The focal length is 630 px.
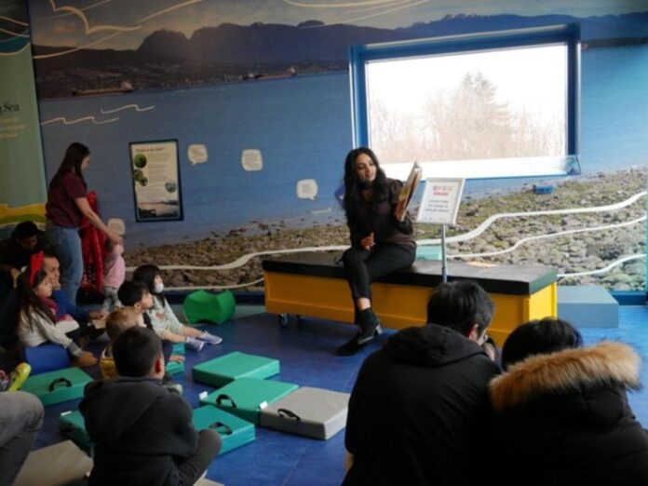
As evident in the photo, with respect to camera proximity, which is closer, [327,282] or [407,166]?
[327,282]

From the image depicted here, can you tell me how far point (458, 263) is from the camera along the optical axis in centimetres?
476

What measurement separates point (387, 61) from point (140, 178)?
8.97 ft

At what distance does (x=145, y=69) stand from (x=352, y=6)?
2148mm

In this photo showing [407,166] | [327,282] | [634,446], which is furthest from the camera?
[407,166]

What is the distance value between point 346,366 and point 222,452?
4.29 feet

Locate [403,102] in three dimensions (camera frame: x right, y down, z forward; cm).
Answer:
(73, -128, 577)

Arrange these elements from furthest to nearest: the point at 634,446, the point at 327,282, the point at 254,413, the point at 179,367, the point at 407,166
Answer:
1. the point at 407,166
2. the point at 327,282
3. the point at 179,367
4. the point at 254,413
5. the point at 634,446

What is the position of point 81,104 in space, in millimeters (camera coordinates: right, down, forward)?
(-2498, -1424, 6520)

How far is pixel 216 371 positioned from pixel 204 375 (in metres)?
0.10

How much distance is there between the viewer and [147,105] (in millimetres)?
6301

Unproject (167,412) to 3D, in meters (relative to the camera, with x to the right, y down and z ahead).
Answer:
(-0.53, 0.57, 2.12)

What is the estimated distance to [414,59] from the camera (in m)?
5.65

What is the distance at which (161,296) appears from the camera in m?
4.60

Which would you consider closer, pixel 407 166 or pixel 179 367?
pixel 179 367

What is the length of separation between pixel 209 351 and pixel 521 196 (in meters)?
2.88

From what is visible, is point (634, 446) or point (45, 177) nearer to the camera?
point (634, 446)

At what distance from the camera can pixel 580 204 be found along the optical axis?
5.25 m

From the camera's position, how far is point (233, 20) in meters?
5.92

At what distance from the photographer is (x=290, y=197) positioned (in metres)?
6.02

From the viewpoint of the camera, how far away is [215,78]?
6062mm

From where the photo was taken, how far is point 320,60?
18.8ft

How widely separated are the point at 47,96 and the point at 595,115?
5311 millimetres
